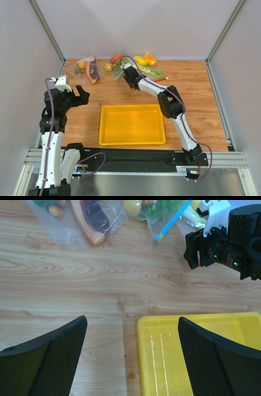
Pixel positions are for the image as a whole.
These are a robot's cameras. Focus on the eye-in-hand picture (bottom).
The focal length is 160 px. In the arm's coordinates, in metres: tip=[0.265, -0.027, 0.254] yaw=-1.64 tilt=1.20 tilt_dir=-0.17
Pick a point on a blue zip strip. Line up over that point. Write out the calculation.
Blue zip strip: at (173, 221)
Where the gripper would land: (104, 339)
Offset right in the image ≈ 0.165 m
Offset up in the image ≈ 0.331 m
Image right, in the arm's axes = (cos(yaw), sin(yaw)) = (cos(-1.64), sin(-1.64)) = (-0.069, -0.998)
Image up, in the arm's axes = (-sin(yaw), cos(yaw)) = (0.998, -0.069)
Move = offset right × image right + offset up × image up = 0.165 × (-0.069, -0.998) + 0.331 × (0.998, -0.069) = (0.319, -0.188) m
New position = tip + move = (0.265, -0.027) + (0.319, -0.188) = (0.584, -0.215) m
Distance to move = √(0.319² + (-0.188)²) = 0.370 m
Already lined up (within 0.02 m)? 0.370 ≥ 0.02, so no
